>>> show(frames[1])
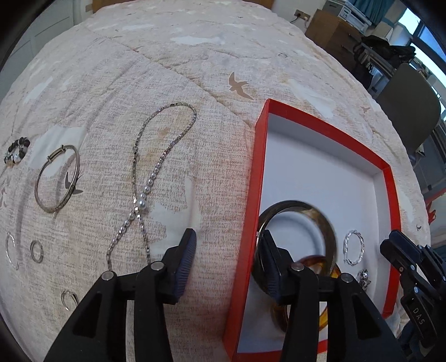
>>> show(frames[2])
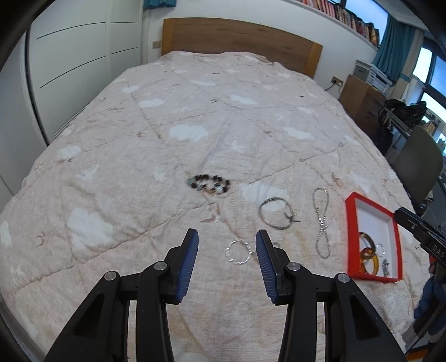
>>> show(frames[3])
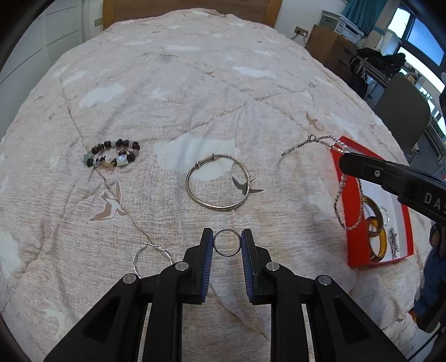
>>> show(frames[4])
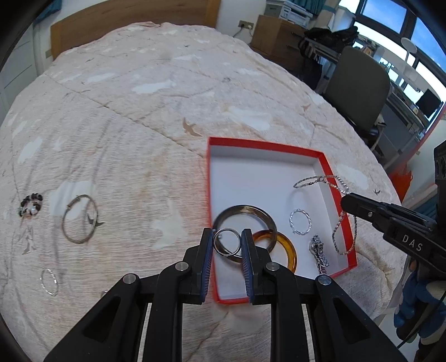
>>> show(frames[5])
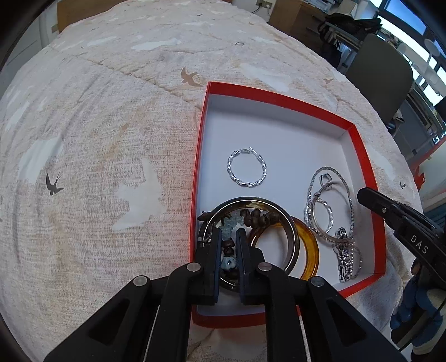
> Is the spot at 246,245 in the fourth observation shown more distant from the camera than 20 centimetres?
nope
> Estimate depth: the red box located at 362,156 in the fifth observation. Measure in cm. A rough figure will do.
17
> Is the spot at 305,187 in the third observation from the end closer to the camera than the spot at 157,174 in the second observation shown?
yep
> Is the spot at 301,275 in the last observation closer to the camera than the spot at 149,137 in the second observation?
yep
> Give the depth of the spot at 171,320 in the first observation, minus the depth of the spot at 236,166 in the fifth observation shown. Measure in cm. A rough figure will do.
-7
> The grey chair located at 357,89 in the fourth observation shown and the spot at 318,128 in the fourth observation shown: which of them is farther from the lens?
grey chair located at 357,89 in the fourth observation shown
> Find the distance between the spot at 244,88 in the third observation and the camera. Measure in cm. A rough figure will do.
30
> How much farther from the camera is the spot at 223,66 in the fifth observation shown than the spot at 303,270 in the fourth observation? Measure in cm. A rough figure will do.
4
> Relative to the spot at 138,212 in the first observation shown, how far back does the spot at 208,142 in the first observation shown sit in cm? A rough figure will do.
3
